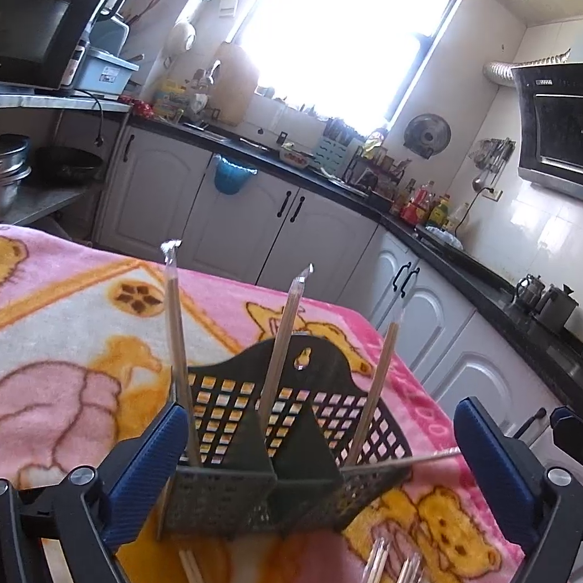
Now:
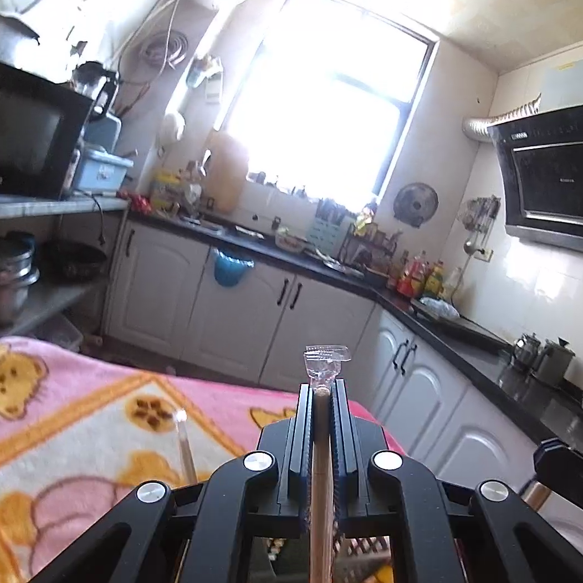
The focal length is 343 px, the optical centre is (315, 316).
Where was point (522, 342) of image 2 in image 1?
[526, 282]
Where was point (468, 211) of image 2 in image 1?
[481, 150]
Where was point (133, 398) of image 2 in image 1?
[118, 282]
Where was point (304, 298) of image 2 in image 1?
[305, 212]
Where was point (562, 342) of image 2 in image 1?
[566, 290]
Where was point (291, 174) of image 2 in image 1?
[302, 94]
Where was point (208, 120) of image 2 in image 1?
[220, 33]
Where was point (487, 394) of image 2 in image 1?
[495, 325]
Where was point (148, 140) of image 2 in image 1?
[155, 50]
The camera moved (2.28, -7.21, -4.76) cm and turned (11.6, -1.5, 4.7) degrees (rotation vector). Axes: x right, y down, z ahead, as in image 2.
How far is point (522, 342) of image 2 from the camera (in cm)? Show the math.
Same point in image 1: (526, 282)
Lens distortion: too large to triangulate
Depth ≈ 114.5 cm
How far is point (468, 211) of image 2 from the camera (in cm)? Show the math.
Same point in image 1: (481, 150)
Lens distortion: too large to triangulate
Depth ≈ 201.6 cm
